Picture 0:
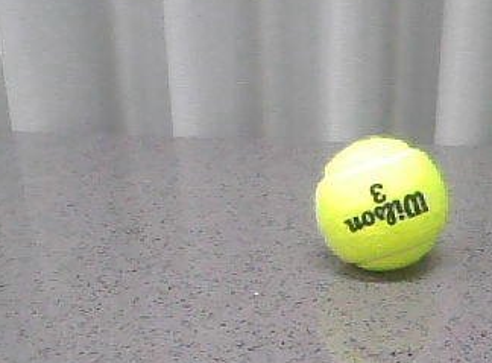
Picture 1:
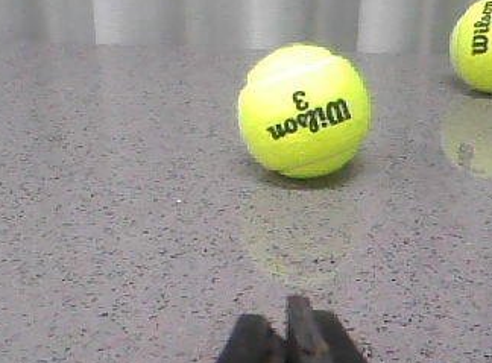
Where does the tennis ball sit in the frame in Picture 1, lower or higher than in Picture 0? Higher.
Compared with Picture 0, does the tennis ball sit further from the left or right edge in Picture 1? Right.
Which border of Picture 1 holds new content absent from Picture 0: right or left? Right.
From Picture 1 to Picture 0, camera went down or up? Up.
